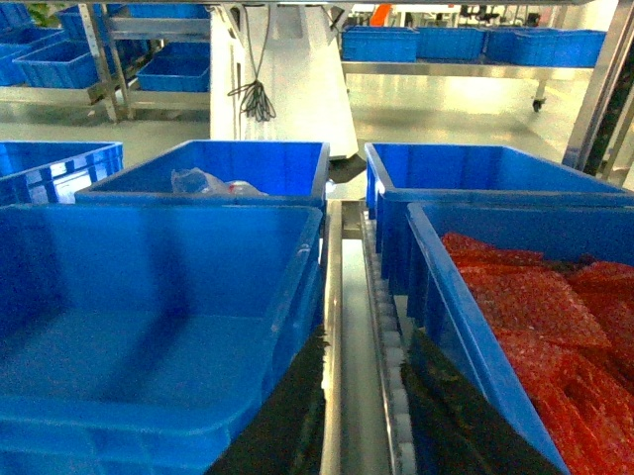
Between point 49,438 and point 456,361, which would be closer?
point 49,438

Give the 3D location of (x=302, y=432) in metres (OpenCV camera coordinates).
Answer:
(-0.004, 0.032, 0.068)

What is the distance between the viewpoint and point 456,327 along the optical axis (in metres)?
0.30

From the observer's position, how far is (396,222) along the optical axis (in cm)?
58.6

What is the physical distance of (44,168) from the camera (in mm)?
753

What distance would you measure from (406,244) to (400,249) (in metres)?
0.02

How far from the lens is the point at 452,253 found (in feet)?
1.66

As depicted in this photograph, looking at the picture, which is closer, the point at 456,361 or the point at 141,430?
the point at 141,430

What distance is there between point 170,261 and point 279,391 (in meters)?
0.51

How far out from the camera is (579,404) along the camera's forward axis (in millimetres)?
318

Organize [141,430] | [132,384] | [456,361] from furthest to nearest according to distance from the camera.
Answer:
[132,384], [456,361], [141,430]

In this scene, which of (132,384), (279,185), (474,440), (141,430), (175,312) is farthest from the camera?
(279,185)

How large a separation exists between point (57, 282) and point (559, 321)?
649 millimetres

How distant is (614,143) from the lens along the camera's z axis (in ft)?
2.50

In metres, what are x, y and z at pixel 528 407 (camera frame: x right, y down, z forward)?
(0.107, 0.085, 0.205)

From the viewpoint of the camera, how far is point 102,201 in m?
0.56

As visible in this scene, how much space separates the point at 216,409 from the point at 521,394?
0.527 ft

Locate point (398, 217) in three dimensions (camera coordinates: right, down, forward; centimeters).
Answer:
(11.1, -4.1, 58.4)

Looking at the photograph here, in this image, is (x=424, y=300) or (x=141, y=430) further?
(x=424, y=300)

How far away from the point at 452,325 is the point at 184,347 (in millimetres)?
345

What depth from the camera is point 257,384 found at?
0.21m

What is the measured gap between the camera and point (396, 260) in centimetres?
61.8
